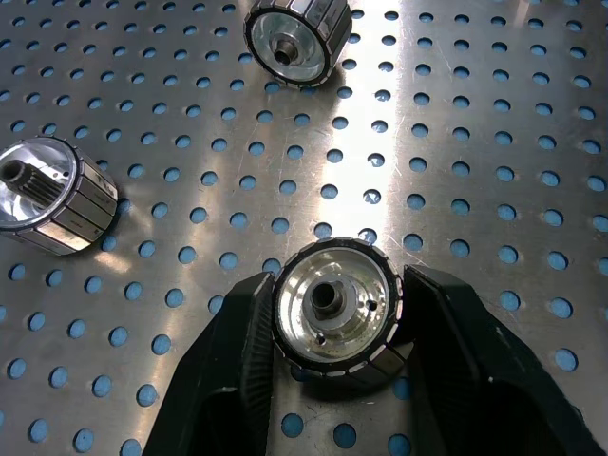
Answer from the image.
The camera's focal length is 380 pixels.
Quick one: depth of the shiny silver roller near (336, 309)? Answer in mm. 92 millimetres.
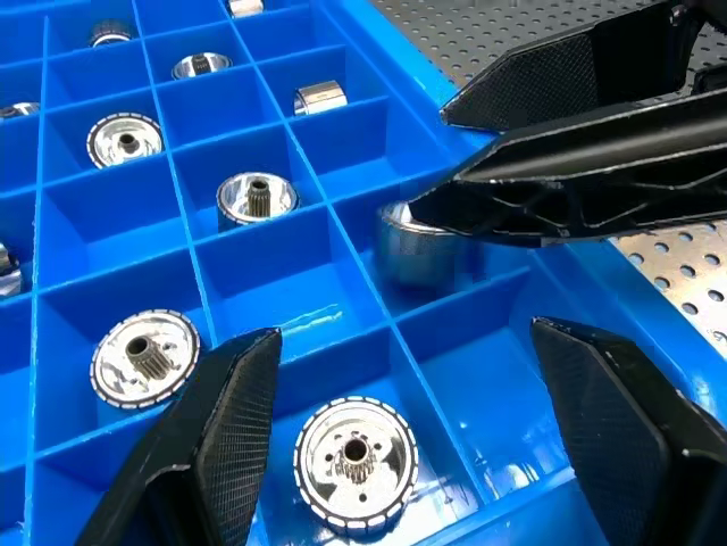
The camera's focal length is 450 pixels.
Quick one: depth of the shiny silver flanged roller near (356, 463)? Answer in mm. 131 millimetres.
